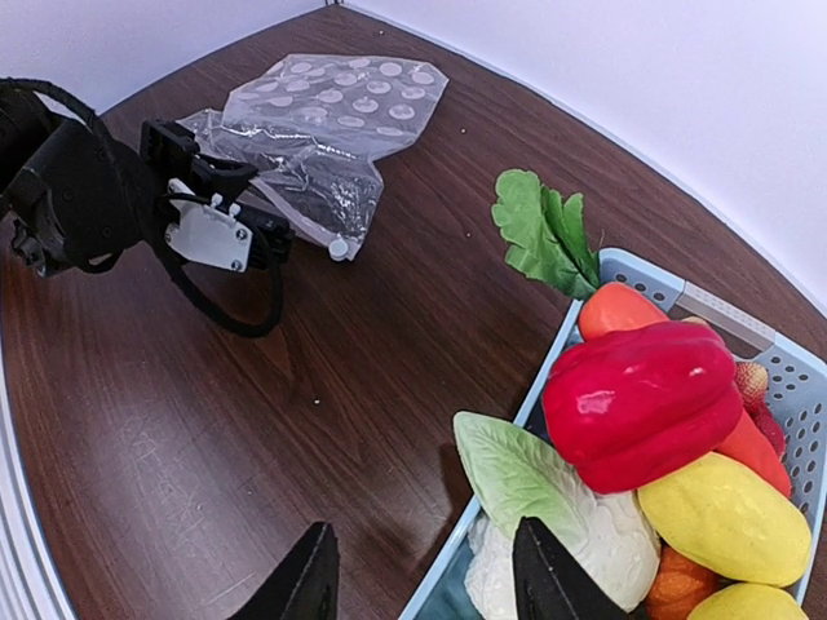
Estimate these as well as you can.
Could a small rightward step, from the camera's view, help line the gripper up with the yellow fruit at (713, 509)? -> Yes.
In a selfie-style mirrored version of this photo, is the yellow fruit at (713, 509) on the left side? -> Yes.
